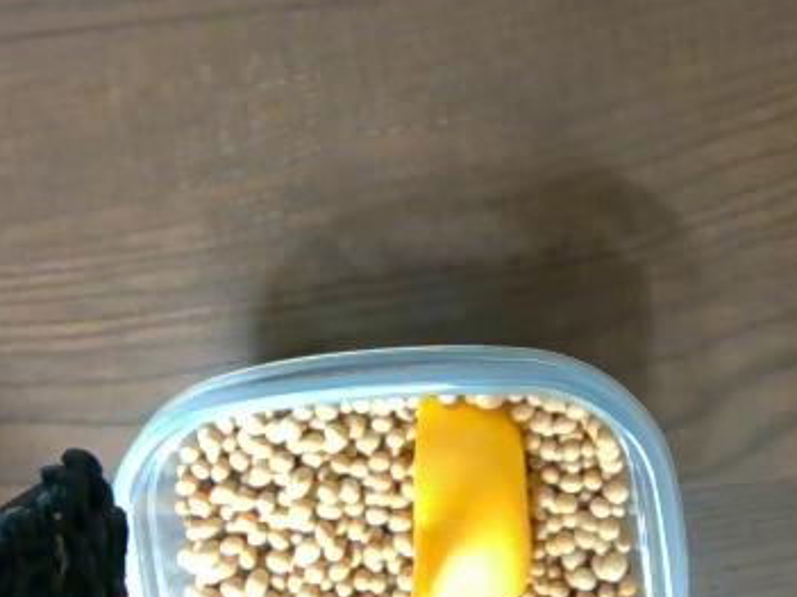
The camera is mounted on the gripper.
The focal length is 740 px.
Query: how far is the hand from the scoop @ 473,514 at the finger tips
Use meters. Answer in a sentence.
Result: The gap from the gripper tips to the scoop @ 473,514 is around 0.119 m.
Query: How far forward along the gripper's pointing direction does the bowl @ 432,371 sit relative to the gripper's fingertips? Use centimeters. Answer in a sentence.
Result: Along the gripper's pointing direction, the bowl @ 432,371 lies ahead of the fingertips by 10.1 cm.
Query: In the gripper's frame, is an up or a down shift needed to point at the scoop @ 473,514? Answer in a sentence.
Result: To aim directly at the scoop @ 473,514, the end effector must shift, in its own frame, down.
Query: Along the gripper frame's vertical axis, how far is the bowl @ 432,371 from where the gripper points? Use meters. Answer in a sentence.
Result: The gripper's vertical error to the bowl @ 432,371, expressed in its own frame, is 0.050 m down.
